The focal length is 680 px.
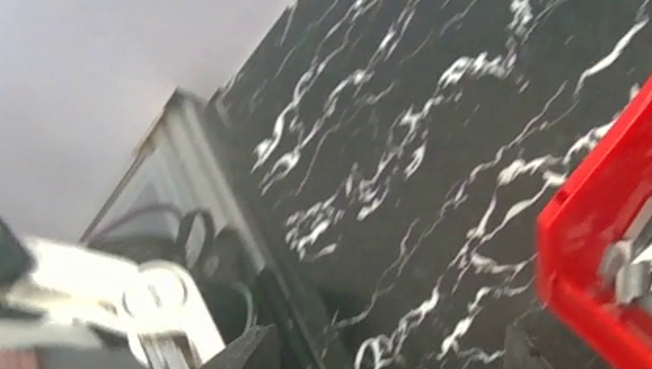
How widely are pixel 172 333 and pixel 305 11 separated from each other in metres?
0.514

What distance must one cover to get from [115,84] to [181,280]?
59.7 cm

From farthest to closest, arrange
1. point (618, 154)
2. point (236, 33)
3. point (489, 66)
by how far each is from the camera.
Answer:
point (236, 33) → point (489, 66) → point (618, 154)

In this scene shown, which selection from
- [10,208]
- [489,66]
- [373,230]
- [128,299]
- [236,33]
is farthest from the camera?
[10,208]

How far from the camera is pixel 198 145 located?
2.509 feet

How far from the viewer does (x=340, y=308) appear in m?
0.535

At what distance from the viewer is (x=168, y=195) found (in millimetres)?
779

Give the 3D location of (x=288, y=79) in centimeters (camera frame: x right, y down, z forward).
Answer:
(-3.5, -10.2, 68.4)

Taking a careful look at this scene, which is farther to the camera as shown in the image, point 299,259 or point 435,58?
point 299,259

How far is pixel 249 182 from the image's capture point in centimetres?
67.5

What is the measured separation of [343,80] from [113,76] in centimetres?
29.1

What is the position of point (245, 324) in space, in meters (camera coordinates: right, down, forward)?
(-0.066, 0.118, 0.577)

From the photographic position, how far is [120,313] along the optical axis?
0.232 metres

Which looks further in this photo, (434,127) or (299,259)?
(299,259)

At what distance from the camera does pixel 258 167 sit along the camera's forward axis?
0.673 m

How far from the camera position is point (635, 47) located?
422 millimetres

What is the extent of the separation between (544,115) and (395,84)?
0.152 metres

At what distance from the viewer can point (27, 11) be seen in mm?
703

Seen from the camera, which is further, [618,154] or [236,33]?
[236,33]

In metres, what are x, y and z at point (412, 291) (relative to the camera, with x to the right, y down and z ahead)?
(0.063, 0.078, 0.488)

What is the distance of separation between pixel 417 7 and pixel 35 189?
50.6cm

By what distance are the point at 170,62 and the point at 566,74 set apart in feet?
1.570

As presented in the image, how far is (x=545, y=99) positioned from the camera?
45.9 cm
